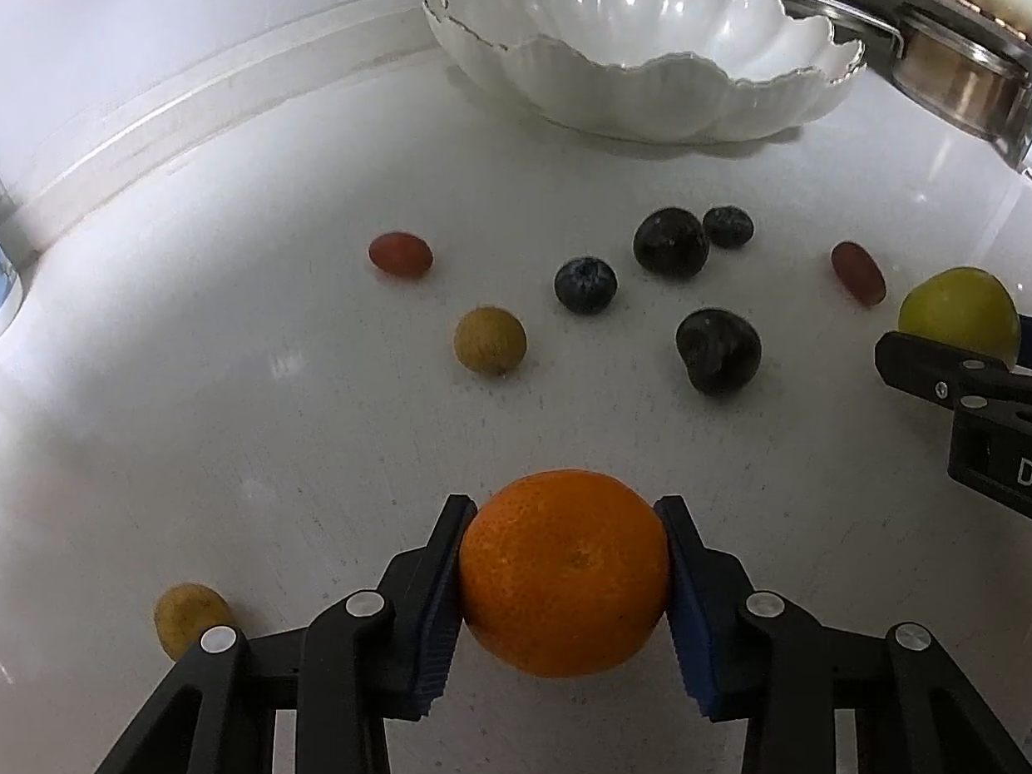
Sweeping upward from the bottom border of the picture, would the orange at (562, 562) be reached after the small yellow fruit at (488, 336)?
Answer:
no
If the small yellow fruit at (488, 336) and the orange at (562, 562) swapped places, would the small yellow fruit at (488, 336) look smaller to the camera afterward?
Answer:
no
